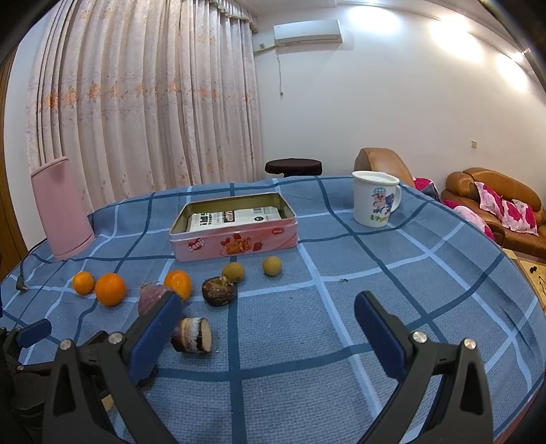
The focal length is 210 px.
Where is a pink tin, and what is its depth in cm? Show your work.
Position in the image: (270, 235)
Edge pixels: (169, 234), (296, 218)
Span in pixels = sqrt((296 - 169)^2 + (234 - 218)^2) = 128 px
Physical span ≈ 19.3 cm
Depth = focal length * physical span / span in pixels = 210 * 19.3 / 128 = 31.7 cm
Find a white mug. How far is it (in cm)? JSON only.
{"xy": [378, 193], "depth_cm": 33.9}
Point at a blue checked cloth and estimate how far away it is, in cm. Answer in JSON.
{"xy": [290, 370], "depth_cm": 14.9}
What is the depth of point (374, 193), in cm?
34.3
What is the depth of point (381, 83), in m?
1.68
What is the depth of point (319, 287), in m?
0.24
